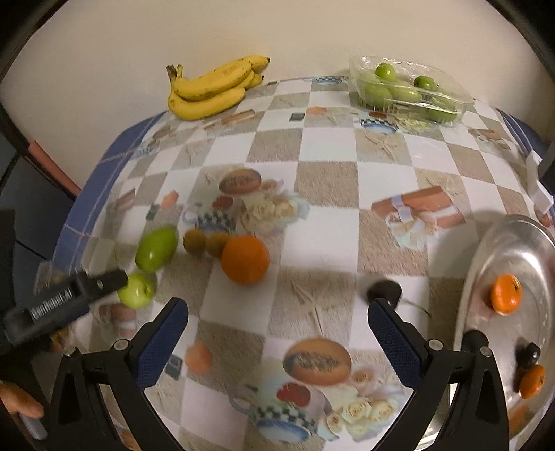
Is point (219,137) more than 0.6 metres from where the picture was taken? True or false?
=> false
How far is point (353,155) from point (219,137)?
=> 0.199 metres
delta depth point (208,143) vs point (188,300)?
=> 0.101 metres
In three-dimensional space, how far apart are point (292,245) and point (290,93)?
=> 0.289 metres
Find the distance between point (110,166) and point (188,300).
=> 0.472 metres
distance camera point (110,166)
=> 0.402 metres
